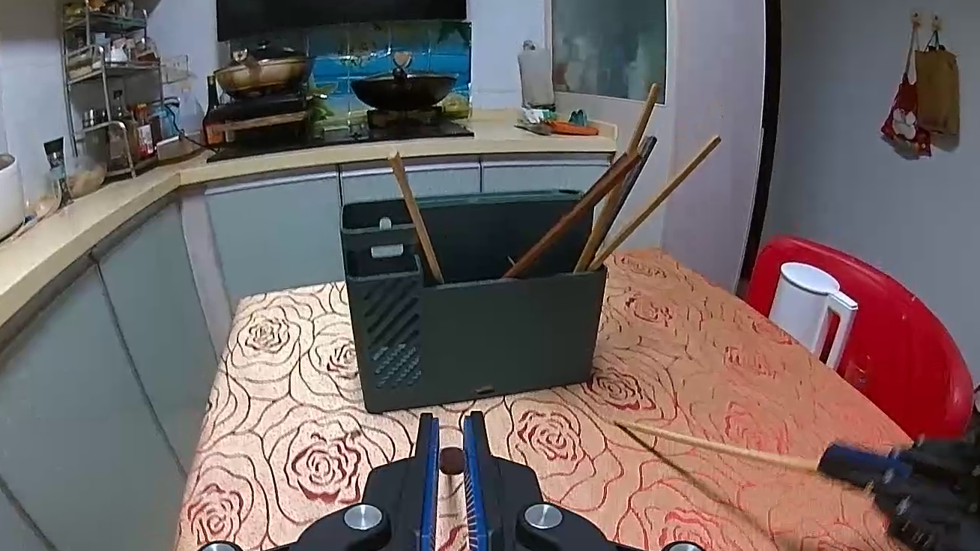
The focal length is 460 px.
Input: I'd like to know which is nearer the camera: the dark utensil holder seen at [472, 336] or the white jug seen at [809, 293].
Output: The dark utensil holder.
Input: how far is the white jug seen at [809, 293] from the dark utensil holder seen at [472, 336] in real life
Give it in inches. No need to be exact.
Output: About 27 in.
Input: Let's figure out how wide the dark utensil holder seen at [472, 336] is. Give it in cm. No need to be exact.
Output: About 20 cm.
